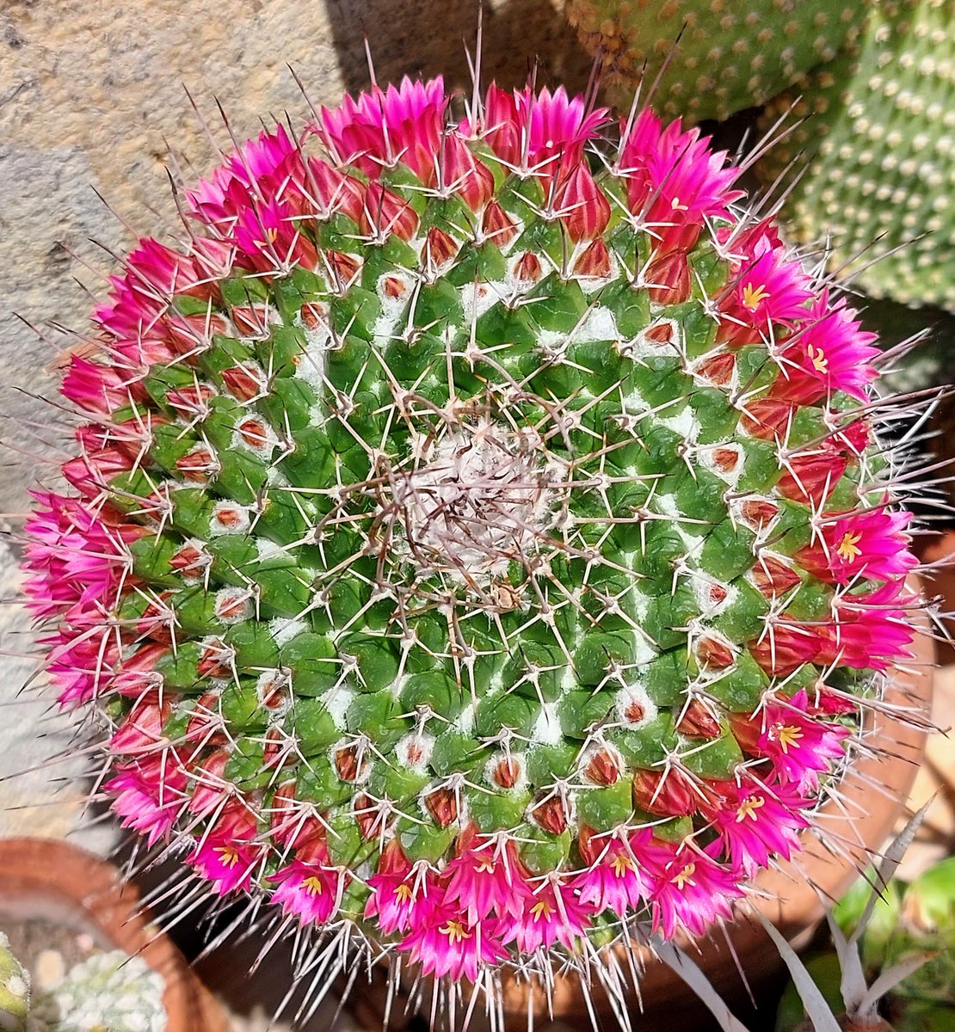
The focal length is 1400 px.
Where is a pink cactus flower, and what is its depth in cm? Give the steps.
Location: (674, 180)
Endpoints: (639, 113), (701, 229)
Span in pixels = √((701 - 639)² + (229 - 113)²) = 132 px
Physical span ≈ 2.0 cm
Depth = focal length · physical span / span in pixels = 1400 · 2.0 / 132 = 21.2 cm
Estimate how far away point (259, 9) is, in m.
0.257
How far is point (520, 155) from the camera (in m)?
0.208
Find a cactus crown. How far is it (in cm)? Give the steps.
Location: (473, 532)
Endpoints: (404, 81), (541, 960)
Span in pixels = √((541 - 404)² + (960 - 81)²) = 890 px
Physical span ≈ 12.5 cm
Depth = focal length · physical span / span in pixels = 1400 · 12.5 / 890 = 19.7 cm
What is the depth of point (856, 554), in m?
0.199
